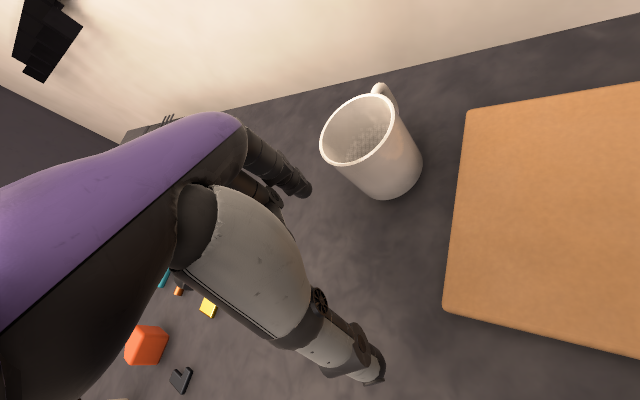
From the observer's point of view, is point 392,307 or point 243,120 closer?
point 392,307

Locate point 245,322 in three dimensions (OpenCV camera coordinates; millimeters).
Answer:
(-37, 61, 144)

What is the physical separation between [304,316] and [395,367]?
175 millimetres

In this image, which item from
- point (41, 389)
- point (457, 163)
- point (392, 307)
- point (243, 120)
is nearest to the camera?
point (41, 389)

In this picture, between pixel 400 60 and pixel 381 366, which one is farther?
pixel 400 60

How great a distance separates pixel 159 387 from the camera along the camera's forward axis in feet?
1.520

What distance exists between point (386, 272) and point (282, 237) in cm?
20.9

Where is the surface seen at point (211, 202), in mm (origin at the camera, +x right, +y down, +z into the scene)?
(-47, 1, 126)

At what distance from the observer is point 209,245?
0.393 ft

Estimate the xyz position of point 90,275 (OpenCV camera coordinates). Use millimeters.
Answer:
(-62, 20, 78)

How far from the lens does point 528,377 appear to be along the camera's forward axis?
21.9 centimetres

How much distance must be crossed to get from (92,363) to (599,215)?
0.312 meters

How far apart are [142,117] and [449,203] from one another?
189.8 centimetres

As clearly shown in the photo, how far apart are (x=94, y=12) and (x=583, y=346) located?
4.424ft

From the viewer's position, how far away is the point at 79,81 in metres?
1.491

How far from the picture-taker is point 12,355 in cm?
6.6

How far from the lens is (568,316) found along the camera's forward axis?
0.207 metres

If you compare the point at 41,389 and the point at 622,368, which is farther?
the point at 622,368

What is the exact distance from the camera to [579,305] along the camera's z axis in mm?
206

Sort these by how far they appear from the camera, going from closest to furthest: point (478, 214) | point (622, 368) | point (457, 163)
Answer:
point (622, 368)
point (478, 214)
point (457, 163)

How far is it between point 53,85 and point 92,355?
2.293 meters

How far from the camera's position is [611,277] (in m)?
0.202

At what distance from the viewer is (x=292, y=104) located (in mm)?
572
